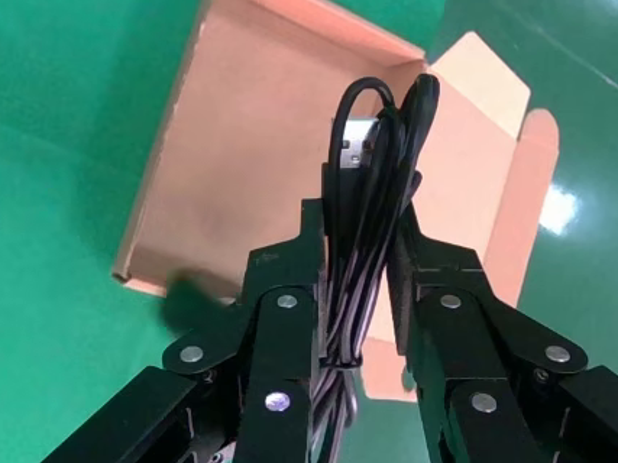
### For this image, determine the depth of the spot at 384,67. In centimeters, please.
It's roughly 54.8 cm from the lens.

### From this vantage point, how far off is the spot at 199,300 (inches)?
Somewhere near 19.5 in.

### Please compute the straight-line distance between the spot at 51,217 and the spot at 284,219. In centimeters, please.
17.9 cm

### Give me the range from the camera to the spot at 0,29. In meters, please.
0.421 m.

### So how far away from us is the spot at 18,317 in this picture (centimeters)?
The spot at 18,317 sits about 44.1 cm away.

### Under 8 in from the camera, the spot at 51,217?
Nope

